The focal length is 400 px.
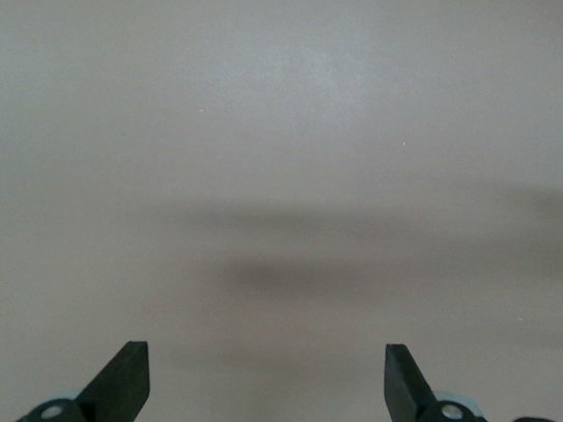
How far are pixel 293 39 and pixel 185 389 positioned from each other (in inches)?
20.72

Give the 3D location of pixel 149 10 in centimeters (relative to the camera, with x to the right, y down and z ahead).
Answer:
(-17.0, -25.9, 51.5)

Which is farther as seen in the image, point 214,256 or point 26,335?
point 26,335

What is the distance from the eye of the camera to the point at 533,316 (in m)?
0.57

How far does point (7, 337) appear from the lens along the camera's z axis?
61.2 centimetres

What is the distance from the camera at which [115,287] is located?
0.59m

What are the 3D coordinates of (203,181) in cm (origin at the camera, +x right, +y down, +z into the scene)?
(-10.6, -4.0, 55.4)

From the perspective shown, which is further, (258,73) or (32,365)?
(32,365)

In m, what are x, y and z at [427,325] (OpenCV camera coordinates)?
(0.212, 0.165, 0.577)

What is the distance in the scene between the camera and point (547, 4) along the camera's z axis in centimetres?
48.9

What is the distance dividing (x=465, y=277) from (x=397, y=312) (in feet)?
0.35

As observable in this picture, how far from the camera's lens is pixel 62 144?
554mm

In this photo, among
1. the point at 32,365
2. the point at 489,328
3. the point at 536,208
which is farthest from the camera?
the point at 32,365

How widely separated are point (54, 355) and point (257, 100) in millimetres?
484

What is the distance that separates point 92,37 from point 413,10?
41.8 cm

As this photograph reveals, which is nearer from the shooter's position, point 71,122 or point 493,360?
point 71,122

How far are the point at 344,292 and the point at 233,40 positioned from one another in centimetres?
37.5

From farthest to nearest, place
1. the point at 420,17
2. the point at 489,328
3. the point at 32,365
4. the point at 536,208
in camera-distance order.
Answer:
1. the point at 32,365
2. the point at 489,328
3. the point at 536,208
4. the point at 420,17

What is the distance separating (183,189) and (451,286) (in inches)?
15.81

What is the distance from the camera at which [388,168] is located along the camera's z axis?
1.766 ft

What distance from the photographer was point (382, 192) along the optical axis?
54.5 centimetres

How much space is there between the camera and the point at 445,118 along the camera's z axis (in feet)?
1.71

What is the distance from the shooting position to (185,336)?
0.60 metres
